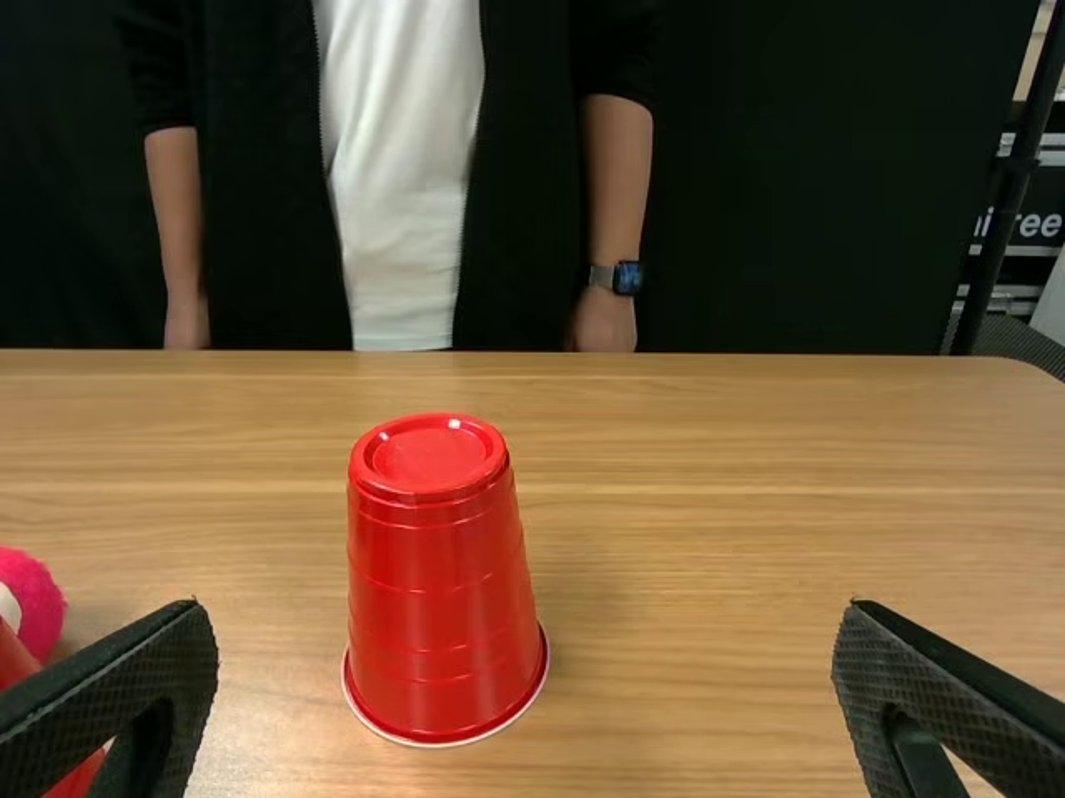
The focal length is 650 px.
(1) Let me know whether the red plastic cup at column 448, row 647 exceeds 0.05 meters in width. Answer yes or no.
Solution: yes
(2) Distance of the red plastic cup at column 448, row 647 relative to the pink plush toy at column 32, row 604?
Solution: 0.186 meters
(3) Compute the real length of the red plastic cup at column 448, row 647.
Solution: 0.137 meters
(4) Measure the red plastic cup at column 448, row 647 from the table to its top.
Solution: 0.115 meters
